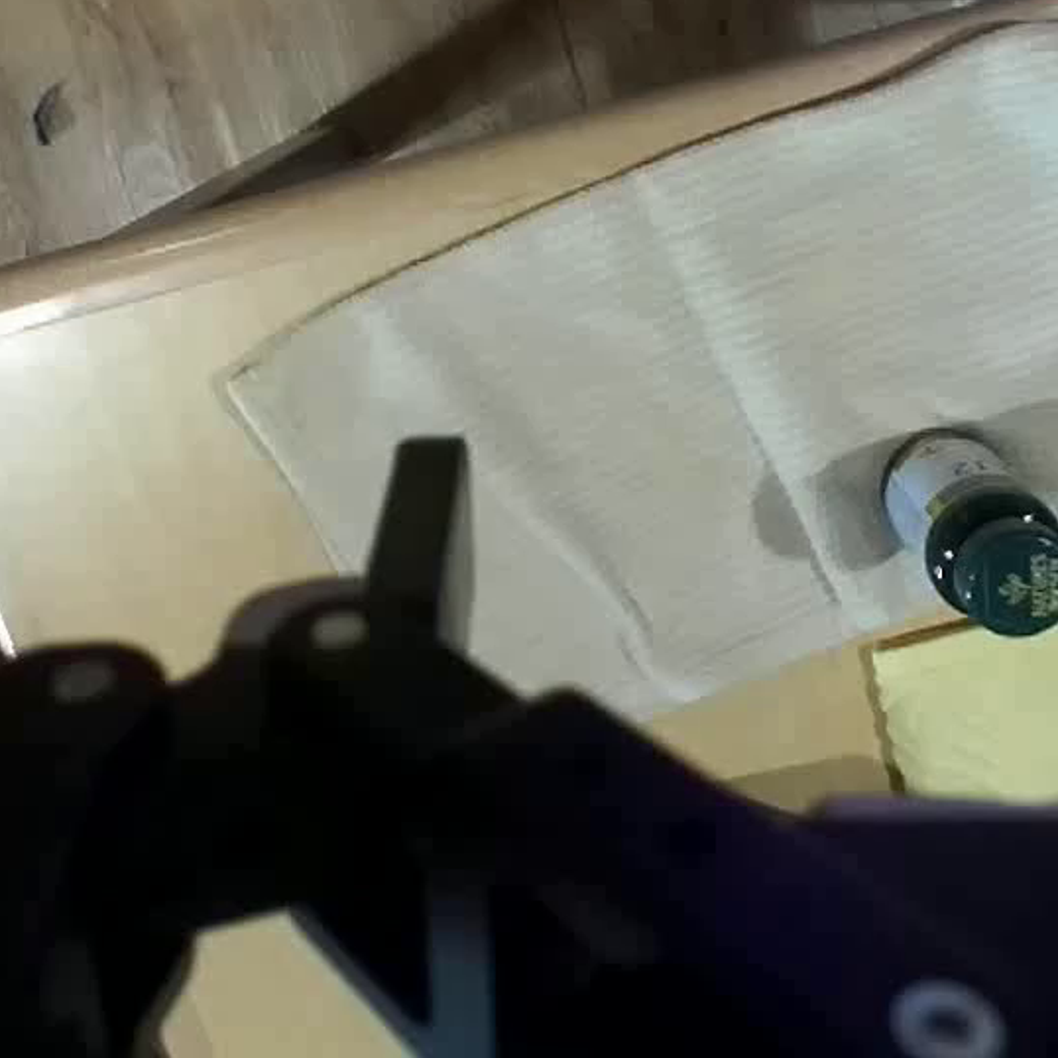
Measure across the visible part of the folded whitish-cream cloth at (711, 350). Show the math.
Physical span ~ 21.9 cm
Endpoints: (643, 164), (821, 652)
Span in the image = sqrt((821 - 643)**2 + (652 - 164)**2) = 519 px
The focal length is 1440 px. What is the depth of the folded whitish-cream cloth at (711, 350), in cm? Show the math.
Distance from the camera = focal length * physical span / span in the image = 1440 * 21.9 / 519 = 60.8 cm
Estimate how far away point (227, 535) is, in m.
0.595
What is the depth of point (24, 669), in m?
0.106
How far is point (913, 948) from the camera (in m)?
0.074
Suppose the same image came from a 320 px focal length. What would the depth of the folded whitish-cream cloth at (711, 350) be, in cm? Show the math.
Distance from the camera = focal length * physical span / span in the image = 320 * 21.9 / 519 = 13.5 cm
